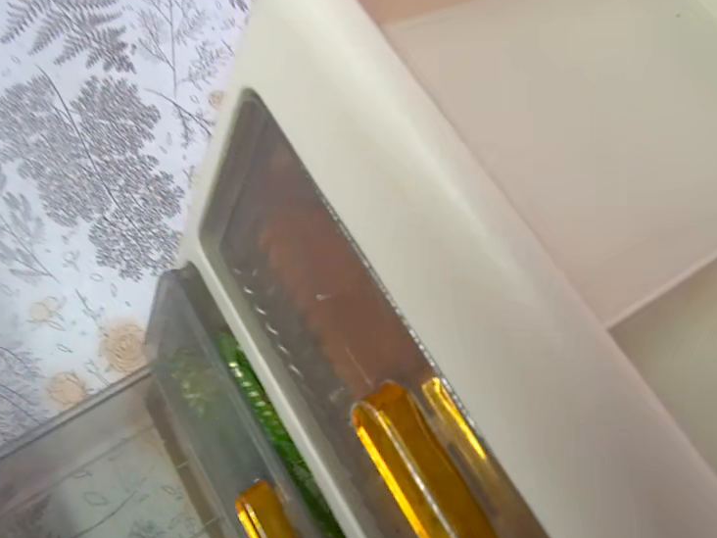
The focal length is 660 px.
does the point at x=250, y=376 exceed 48 cm in distance from the camera
Reply YES or NO.
NO
From where this photo was taken, how far away is the point at x=325, y=186?
Approx. 13.7 cm
Find the depth of the point at x=703, y=170.
Approx. 19.2 cm
Which of these is closer to the viewer: the point at x=10, y=493 or the point at x=165, y=231?
The point at x=10, y=493
Give me the range from the camera to the point at x=48, y=437.
Approx. 29.8 cm
In this picture, how far from the camera is the point at x=123, y=235?
Approx. 37.6 cm
Between the point at x=48, y=437 and the point at x=325, y=186, what's the distance?
Approx. 23.6 cm
